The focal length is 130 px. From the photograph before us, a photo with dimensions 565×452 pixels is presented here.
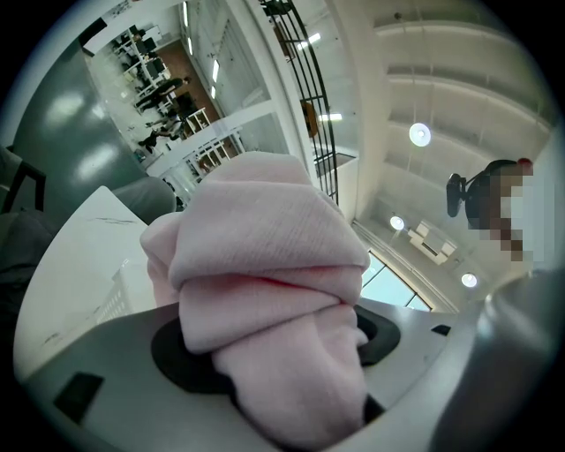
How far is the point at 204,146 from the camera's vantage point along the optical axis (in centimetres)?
179.4

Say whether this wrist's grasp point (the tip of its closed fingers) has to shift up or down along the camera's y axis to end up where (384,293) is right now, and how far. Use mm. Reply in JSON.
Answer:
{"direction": "down", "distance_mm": 2361}

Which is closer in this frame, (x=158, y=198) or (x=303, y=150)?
(x=158, y=198)

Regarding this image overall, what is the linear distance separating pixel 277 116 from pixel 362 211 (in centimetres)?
511.0

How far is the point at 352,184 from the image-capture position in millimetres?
4393

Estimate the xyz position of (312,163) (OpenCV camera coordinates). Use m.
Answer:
(0.683, -1.401, 2.731)

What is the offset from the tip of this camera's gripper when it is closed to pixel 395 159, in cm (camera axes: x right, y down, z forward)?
(411.7, -249.5, 347.8)

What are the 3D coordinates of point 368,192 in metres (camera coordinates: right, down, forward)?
(3.527, -1.419, 4.713)

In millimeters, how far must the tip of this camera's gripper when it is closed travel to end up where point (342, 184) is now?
4752

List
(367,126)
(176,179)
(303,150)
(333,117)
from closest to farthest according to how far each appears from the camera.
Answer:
(176,179) < (303,150) < (367,126) < (333,117)

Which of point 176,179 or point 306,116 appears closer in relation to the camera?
point 176,179

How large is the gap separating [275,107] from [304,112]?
100.8cm

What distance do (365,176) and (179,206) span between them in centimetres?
554.0

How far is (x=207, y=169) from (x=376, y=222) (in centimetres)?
659.1

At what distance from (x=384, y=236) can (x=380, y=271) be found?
1475mm

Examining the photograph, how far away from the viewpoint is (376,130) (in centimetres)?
315.5

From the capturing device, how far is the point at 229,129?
1772 millimetres

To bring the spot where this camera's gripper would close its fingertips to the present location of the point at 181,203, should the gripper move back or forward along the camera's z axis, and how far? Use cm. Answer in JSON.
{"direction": "forward", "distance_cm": 217.9}

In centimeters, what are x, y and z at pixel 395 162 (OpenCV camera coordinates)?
(415.2, -232.9, 364.5)

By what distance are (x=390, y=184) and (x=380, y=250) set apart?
8.729 feet

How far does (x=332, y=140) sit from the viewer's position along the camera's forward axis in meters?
2.93

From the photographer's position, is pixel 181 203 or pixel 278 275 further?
pixel 181 203

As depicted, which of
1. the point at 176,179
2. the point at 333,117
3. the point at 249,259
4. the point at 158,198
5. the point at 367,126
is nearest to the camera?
the point at 249,259

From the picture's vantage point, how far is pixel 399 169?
11.853 ft

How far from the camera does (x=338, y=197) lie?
14.266 ft

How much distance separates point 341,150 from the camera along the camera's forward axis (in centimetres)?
451.0

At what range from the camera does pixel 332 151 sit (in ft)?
10.06
